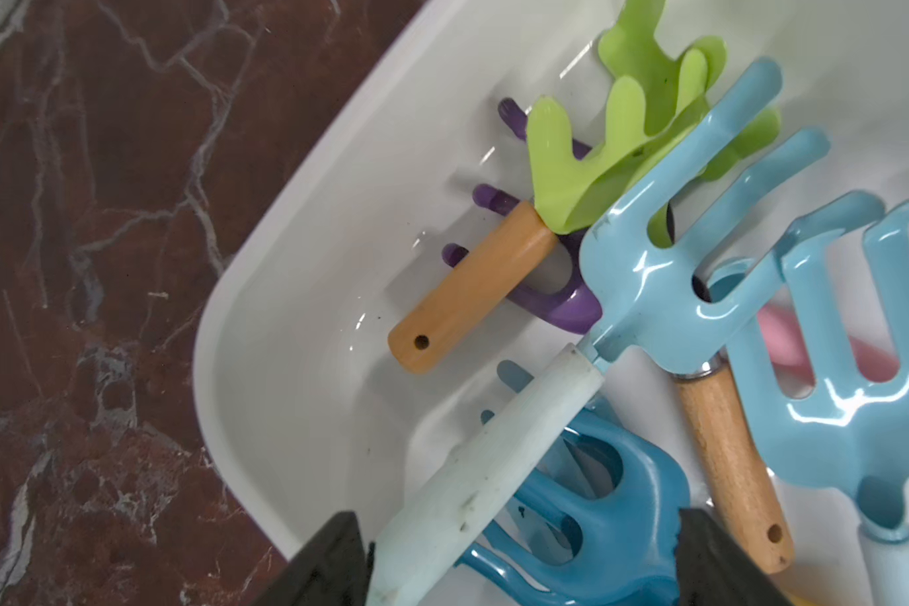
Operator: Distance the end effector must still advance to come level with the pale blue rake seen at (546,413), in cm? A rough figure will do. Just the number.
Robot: 5
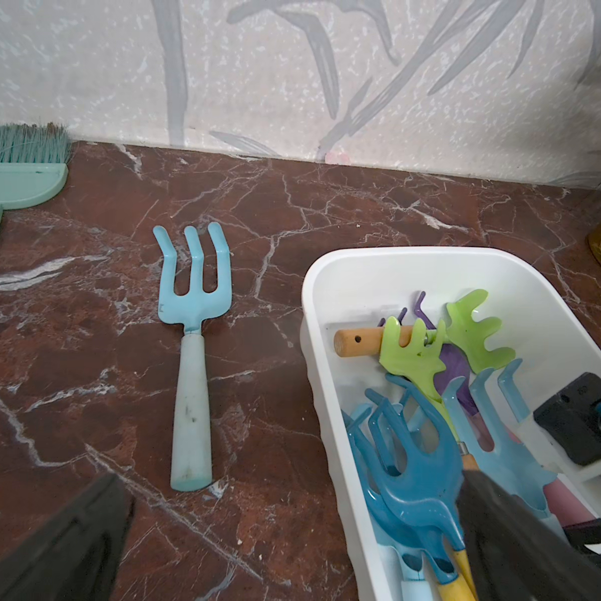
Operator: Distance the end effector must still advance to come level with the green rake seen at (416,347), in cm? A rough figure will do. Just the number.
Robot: 19
